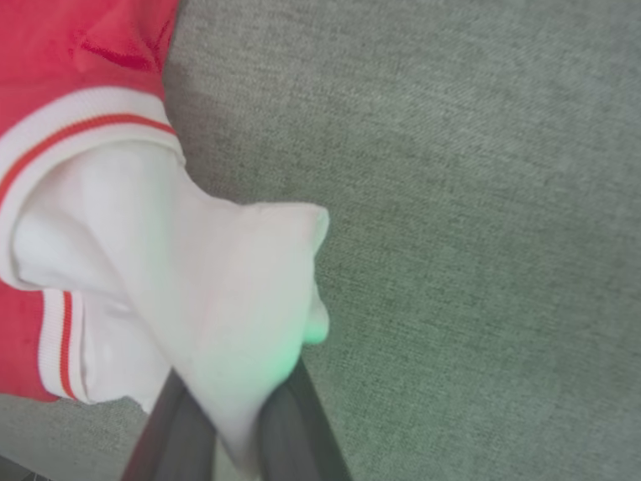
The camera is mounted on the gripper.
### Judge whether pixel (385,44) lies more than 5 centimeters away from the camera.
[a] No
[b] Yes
[b]

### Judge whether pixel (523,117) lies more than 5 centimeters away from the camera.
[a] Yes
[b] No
[a]

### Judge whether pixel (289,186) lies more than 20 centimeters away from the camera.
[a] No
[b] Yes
[a]

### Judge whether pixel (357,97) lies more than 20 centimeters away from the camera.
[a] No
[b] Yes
[a]

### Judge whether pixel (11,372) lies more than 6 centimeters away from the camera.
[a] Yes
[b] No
[a]

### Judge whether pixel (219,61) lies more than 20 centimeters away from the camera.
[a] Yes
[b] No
[b]

